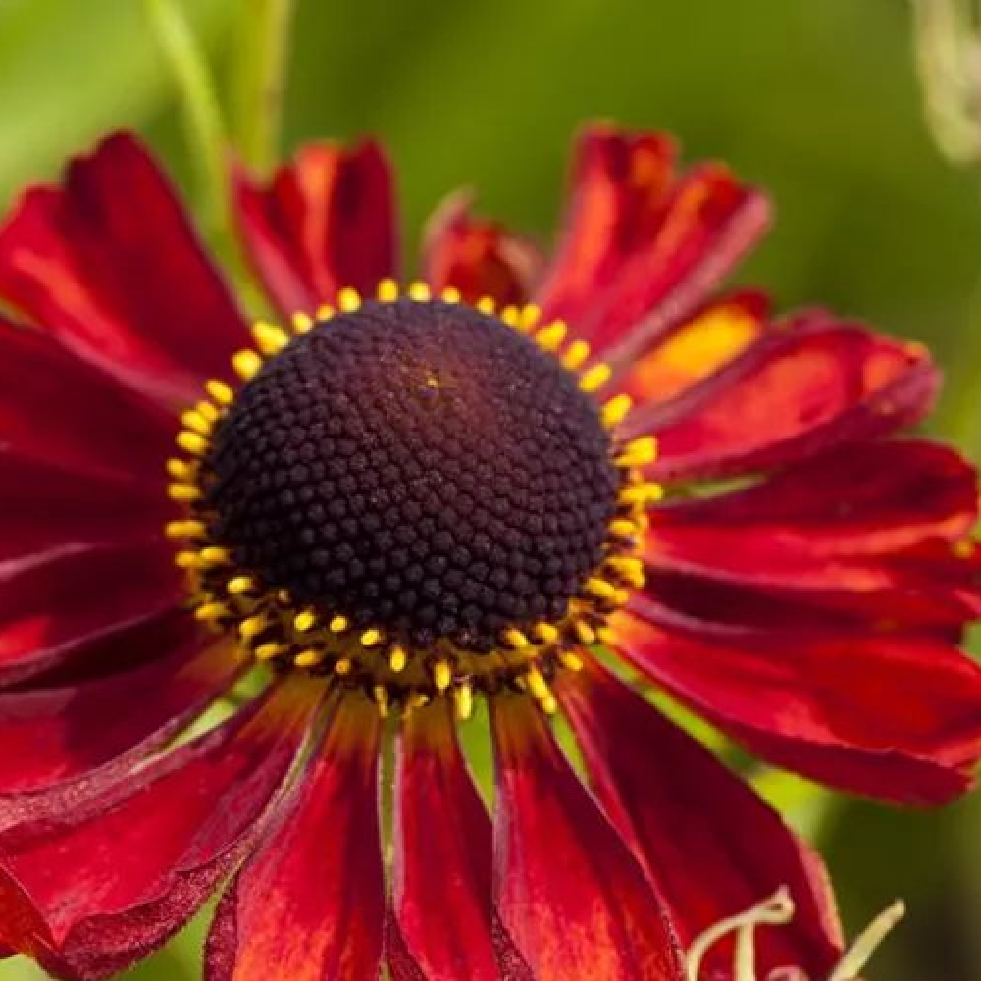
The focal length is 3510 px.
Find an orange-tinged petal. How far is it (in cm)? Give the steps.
Pixel: (116, 273)
Edge pixels: (32, 189), (220, 375)
Span in the image = sqrt((220 - 32)**2 + (375 - 189)**2) = 264 px
Physical span ~ 1.2 cm
Distance = focal length * physical span / span in the image = 3510 * 1.2 / 264 = 16.0 cm
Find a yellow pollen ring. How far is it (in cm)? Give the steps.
Pixel: (369, 642)
Edge pixels: (165, 532), (640, 564)
Span in the image = sqrt((640 - 165)**2 + (564 - 532)**2) = 476 px
Physical span ~ 2.0 cm
Distance = focal length * physical span / span in the image = 3510 * 2.0 / 476 = 14.7 cm
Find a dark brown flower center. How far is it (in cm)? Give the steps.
Pixel: (414, 477)
Edge pixels: (210, 446), (615, 505)
Span in the image = sqrt((615 - 210)**2 + (505 - 446)**2) = 409 px
Physical span ~ 1.7 cm
Distance = focal length * physical span / span in the image = 3510 * 1.7 / 409 = 14.6 cm
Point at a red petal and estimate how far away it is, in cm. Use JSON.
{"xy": [6, 762], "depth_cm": 14.4}
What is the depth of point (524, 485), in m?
0.15
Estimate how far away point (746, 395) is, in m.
0.16
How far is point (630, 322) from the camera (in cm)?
16.4
